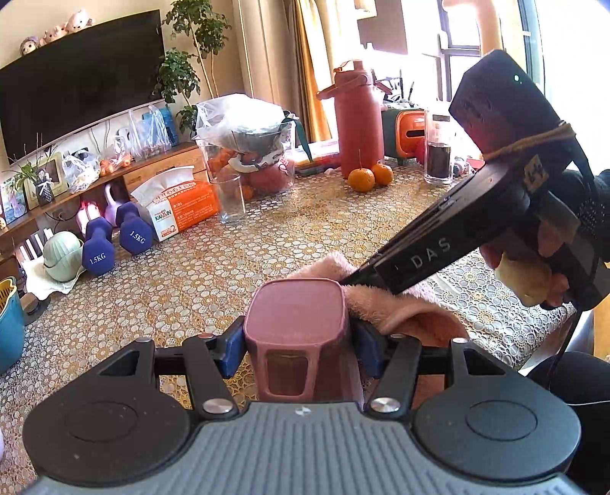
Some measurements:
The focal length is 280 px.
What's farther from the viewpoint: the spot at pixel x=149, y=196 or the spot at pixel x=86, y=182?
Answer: the spot at pixel x=86, y=182
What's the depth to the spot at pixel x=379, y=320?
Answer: ~0.128 metres
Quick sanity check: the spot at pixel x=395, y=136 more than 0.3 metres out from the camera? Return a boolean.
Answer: true
